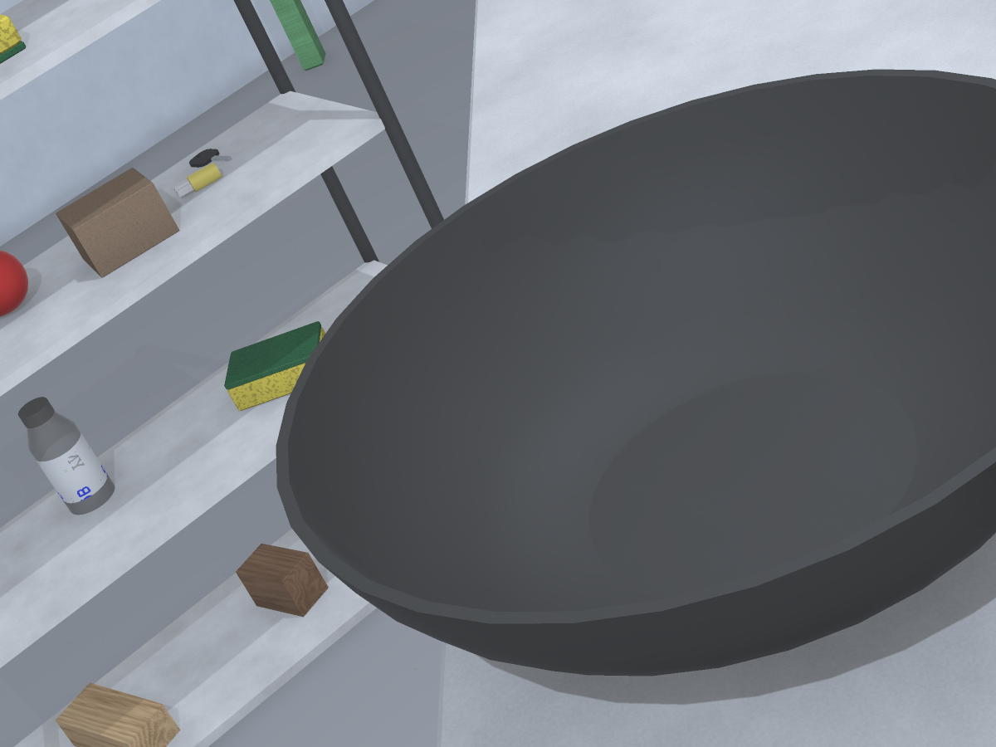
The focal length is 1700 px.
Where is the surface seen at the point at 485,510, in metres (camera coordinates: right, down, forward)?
(-0.003, 0.033, 0.416)

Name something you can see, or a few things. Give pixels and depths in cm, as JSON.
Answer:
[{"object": "bowl", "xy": [674, 385], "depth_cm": 44.1}]

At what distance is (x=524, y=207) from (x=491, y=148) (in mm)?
161

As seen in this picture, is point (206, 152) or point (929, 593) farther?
point (206, 152)

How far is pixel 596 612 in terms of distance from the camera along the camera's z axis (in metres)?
0.302

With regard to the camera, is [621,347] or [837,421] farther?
[621,347]

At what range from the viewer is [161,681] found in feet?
5.617

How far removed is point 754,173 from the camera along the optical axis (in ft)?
1.477

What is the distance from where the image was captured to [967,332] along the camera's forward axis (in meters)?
0.402

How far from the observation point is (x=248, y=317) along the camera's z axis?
232.2cm

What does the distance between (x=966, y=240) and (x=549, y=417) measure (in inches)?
4.43

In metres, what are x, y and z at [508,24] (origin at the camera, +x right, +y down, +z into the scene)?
(0.004, -0.144, 0.705)

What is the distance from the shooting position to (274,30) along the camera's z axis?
3.089 m

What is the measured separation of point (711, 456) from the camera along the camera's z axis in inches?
16.26

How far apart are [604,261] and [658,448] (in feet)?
0.200

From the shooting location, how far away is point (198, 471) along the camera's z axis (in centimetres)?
159.6

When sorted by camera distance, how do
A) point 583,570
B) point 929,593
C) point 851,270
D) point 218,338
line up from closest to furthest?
point 929,593
point 583,570
point 851,270
point 218,338

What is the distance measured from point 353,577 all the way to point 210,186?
1.284m
